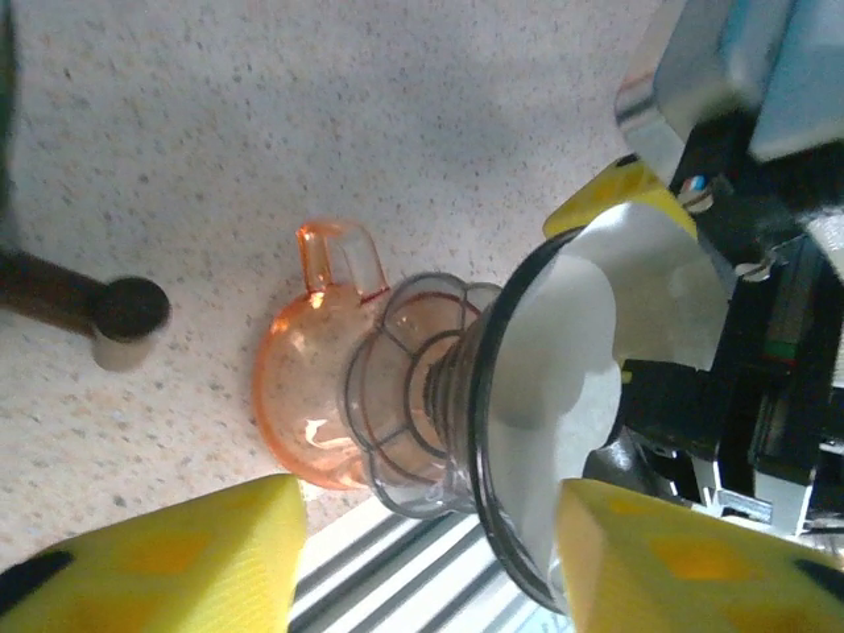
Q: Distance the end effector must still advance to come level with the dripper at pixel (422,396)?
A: Still 8.1 centimetres.
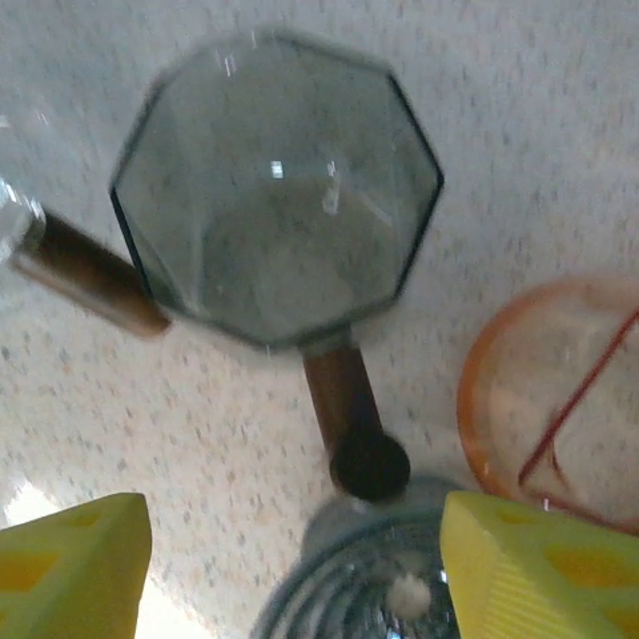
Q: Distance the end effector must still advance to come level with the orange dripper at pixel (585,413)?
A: Still 10.2 centimetres.
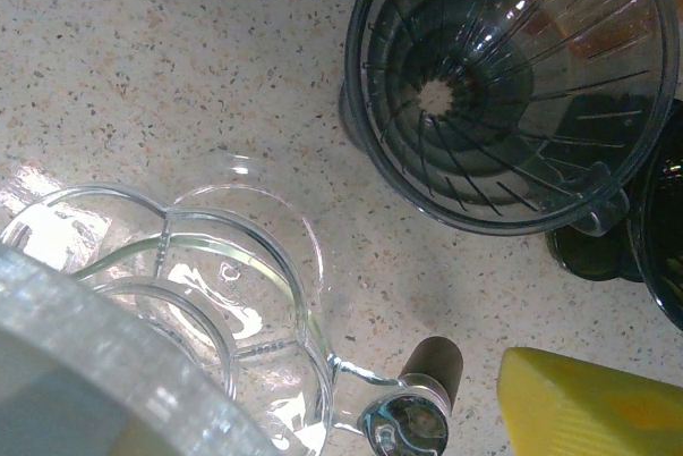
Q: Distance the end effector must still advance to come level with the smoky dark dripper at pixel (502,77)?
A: Still 12.7 centimetres.
